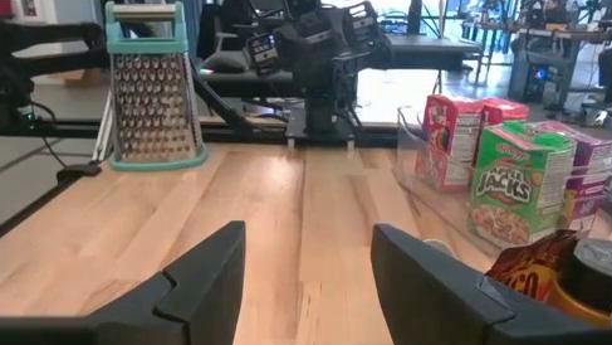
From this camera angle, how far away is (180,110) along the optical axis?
62.2 centimetres

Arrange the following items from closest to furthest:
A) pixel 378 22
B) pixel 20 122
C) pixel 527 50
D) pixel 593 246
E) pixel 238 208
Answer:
pixel 593 246, pixel 238 208, pixel 378 22, pixel 20 122, pixel 527 50

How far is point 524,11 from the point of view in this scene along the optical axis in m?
4.45

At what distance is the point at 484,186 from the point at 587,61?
15.290ft

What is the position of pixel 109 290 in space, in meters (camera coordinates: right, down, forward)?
(-0.179, 0.107, 0.360)

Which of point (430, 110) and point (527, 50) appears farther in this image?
point (527, 50)

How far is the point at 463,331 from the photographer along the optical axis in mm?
66

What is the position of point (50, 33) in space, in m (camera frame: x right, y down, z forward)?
(-0.499, -0.272, 0.758)

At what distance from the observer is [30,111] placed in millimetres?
762

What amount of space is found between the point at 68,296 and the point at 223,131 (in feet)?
1.49

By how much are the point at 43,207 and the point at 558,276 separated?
21.51 inches

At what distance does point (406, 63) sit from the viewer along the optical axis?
1113 millimetres

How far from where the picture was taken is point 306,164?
2.182 feet

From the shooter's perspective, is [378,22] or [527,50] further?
[527,50]

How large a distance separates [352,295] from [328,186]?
236 mm

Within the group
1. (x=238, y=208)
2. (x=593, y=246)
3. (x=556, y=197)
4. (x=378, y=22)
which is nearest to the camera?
(x=593, y=246)

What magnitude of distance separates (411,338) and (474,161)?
518 millimetres

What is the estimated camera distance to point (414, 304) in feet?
0.27

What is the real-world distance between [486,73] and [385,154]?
4660 millimetres

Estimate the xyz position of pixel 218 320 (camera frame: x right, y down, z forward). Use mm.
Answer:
(-17, 28, 75)

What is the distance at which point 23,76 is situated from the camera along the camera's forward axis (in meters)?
0.74

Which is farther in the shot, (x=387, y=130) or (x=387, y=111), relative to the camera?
(x=387, y=111)

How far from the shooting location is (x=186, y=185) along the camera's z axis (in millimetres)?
576
